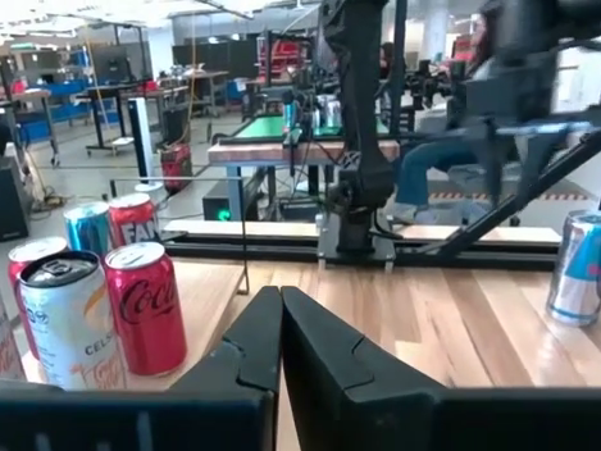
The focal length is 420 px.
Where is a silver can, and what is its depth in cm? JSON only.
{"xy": [592, 229], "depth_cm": 45.6}
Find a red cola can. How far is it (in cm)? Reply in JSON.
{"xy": [133, 223], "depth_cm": 53.4}
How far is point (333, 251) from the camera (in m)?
0.710
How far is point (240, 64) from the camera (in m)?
4.639
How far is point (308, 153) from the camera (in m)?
1.704
